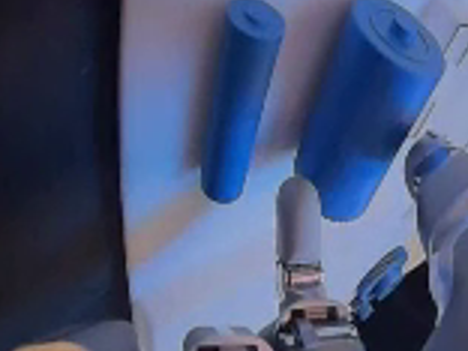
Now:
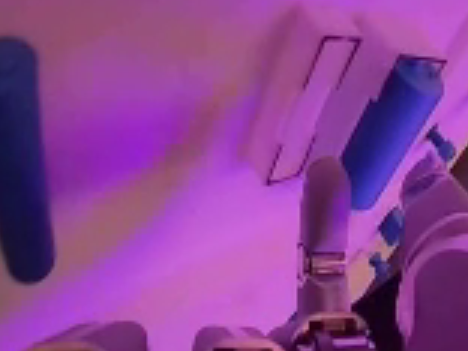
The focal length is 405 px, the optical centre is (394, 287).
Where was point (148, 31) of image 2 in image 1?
[335, 8]
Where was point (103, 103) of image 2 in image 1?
[290, 62]
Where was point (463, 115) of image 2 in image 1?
out of view
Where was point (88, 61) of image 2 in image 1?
[289, 26]
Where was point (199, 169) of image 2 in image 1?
hidden
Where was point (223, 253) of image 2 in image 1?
hidden
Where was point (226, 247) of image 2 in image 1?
hidden
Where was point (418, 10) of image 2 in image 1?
out of view
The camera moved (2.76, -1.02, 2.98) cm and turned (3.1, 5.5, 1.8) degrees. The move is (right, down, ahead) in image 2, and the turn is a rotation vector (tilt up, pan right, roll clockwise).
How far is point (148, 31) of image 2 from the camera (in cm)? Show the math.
Match in image 1: (335, 8)
Lens distortion: too large to triangulate
Depth ~ 7.6 cm
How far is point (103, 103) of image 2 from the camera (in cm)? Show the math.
Match in image 1: (290, 62)
Lens distortion: too large to triangulate
Depth ~ 7.9 cm
